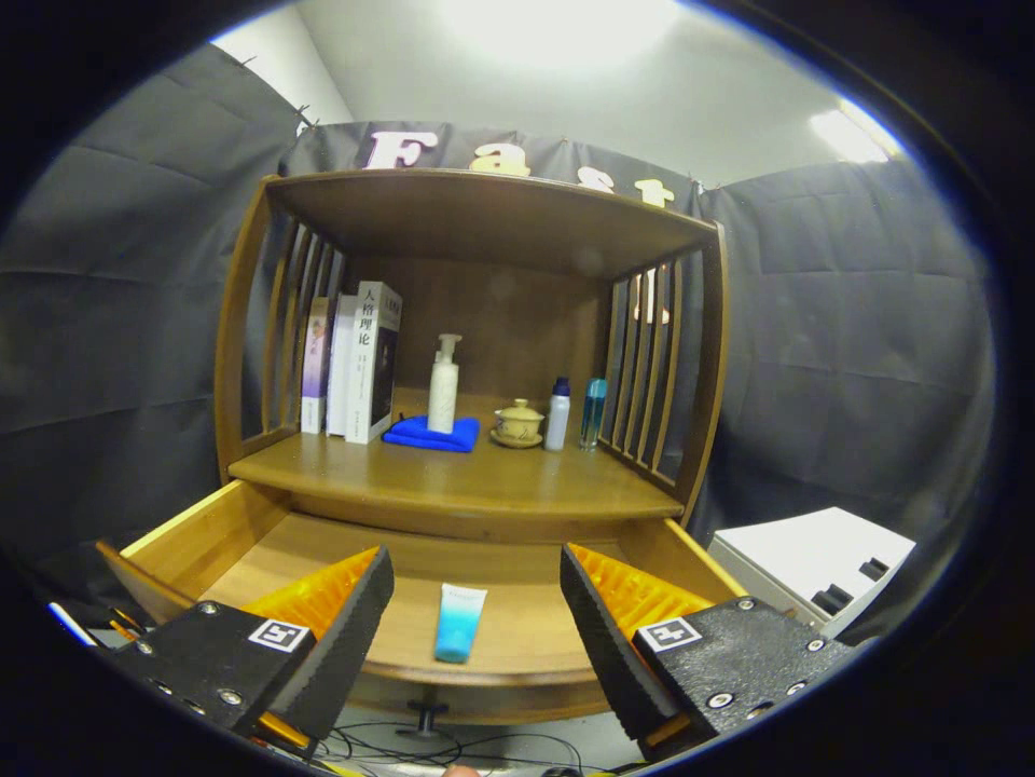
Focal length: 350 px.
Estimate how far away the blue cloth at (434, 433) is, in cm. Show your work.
True span ≈ 14.1 cm
Edge pixels: (387, 431), (478, 435)
Apparent span = √((478 − 387)² + (435 − 431)²) = 91 px
Distance from the camera = focal length × true span / apparent span = 350 × 14.1 / 91 = 54.2 cm
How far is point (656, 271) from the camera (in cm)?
44.8
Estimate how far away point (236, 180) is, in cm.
70.4
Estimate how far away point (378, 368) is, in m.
0.518
